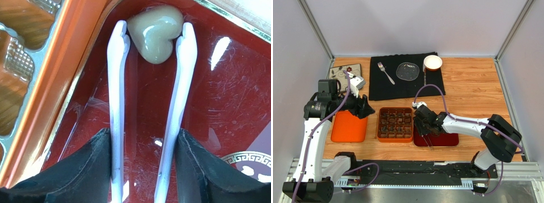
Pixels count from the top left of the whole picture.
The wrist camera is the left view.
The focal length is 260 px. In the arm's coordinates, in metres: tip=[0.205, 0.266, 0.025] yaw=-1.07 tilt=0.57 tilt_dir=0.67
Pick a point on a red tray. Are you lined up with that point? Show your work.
Red tray: at (251, 99)
Spot straight below the gripper: (142, 128)
Gap right in the image ~ 0.061 m
Gap up in the image ~ 0.020 m
Image right, in the arm's axes = (cos(yaw), sin(yaw)) = (cos(-1.07), sin(-1.07)) = (0.480, -0.877)
Image up, in the arm's axes = (-sin(yaw), cos(yaw)) = (0.877, 0.480)
Move = gap right * image right + gap up * image up = 0.061 * (0.480, -0.877) + 0.020 * (0.877, 0.480) = (0.047, -0.044) m
Goal = tip + move = (0.205, 0.266) + (0.047, -0.044) = (0.252, 0.222) m
Distance to move = sqrt(0.047**2 + (-0.044)**2) = 0.064 m
Lined up (within 0.02 m)? 0.064 >= 0.02, so no
